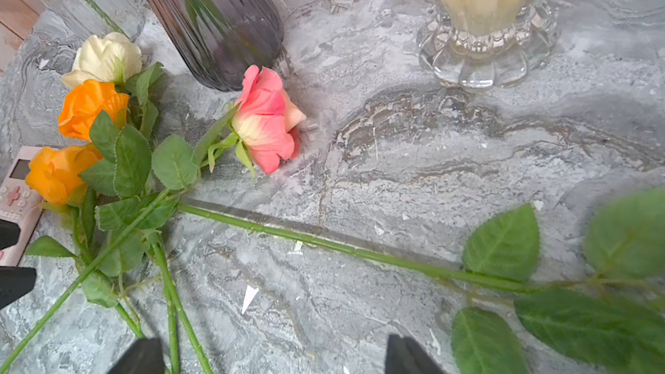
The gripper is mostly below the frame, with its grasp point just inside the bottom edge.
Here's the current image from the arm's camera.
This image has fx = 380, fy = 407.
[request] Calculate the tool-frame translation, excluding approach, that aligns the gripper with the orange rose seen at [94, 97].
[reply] left: 18.4 centimeters, then down: 4.1 centimeters
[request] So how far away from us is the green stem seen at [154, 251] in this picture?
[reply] 31.3 centimeters
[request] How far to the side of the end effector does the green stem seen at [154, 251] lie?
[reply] left: 10.4 centimeters
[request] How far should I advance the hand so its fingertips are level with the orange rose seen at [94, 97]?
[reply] 28.9 centimeters
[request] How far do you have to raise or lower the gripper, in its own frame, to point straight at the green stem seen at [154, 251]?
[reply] down: 12.7 centimeters
